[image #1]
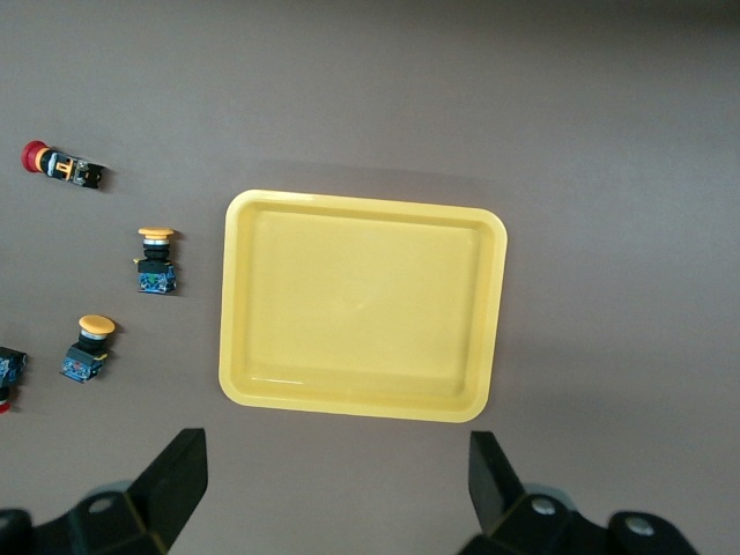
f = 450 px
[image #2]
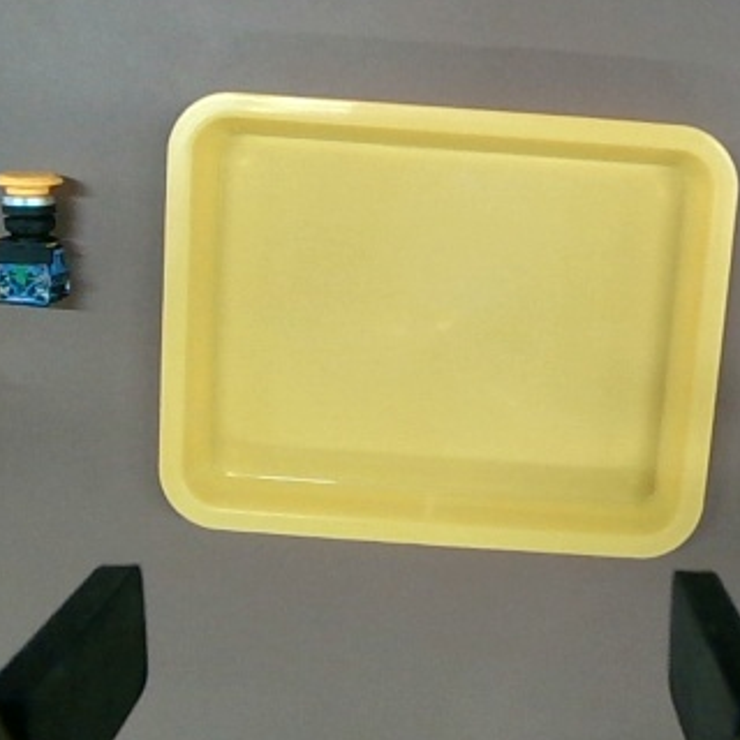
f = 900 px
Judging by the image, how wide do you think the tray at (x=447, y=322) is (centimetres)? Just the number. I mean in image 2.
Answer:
33.5
